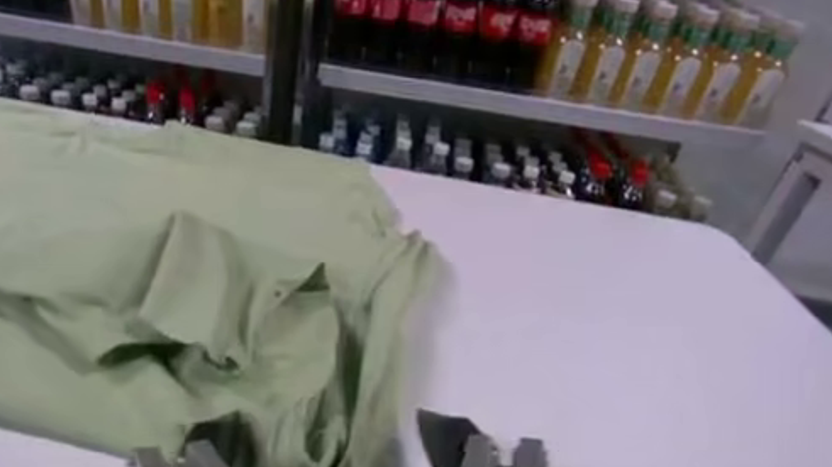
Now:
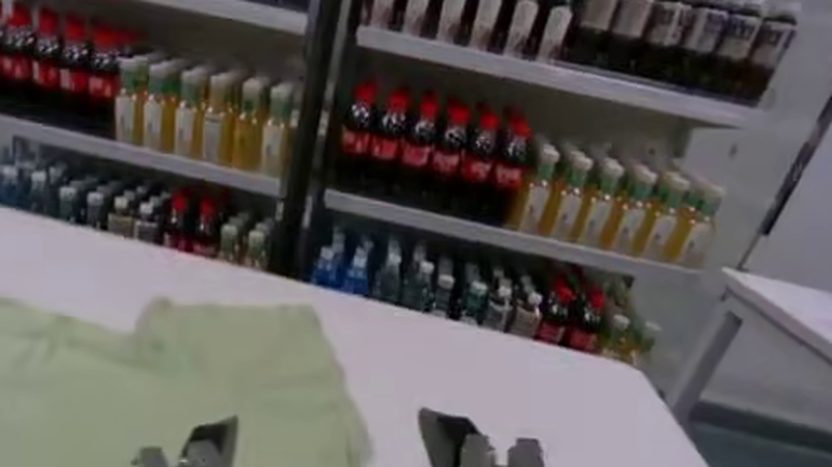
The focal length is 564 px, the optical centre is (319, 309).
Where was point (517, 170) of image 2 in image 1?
[546, 20]
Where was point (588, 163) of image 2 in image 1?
[634, 4]
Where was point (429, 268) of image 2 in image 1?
[444, 150]
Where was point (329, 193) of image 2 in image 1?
[323, 68]
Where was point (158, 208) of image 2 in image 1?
[132, 104]
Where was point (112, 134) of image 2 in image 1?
[68, 14]
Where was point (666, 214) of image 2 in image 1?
[727, 61]
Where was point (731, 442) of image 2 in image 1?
hidden
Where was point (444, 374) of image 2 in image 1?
[471, 250]
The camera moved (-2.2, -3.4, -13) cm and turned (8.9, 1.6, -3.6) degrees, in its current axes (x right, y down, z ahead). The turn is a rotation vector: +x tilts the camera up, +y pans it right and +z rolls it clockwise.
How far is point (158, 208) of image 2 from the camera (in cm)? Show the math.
Match in image 1: (132, 104)
Lens distortion: small
With the camera's turn undone = (132, 104) rotated by (-8.9, -1.6, 3.6) degrees = (133, 186)
Parallax in x = 133 - 158 = -25 px
Pixels from centre = 133 - 319 = -186 px
Depth = (focal length * move right - pixels from centre * move ahead) / parallax = (564 * (-2.2) - (-186) * (-13)) / (-25) = (-1240.8 - 2418) / (-25) = -3658.8 / (-25) = 146.4 cm
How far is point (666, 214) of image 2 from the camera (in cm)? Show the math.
Match in image 1: (727, 61)
Lens distortion: small
With the camera's turn undone = (727, 61) rotated by (-8.9, -1.6, 3.6) degrees = (695, 186)
Parallax in x = 695 - 666 = 29 px
Pixels from centre = 695 - 319 = 376 px
Depth = (focal length * move right - pixels from centre * move ahead) / parallax = (564 * (-2.2) - 376 * (-13)) / 29 = (-1240.8 - (-4888)) / 29 = 3647.2 / 29 = 125.8 cm
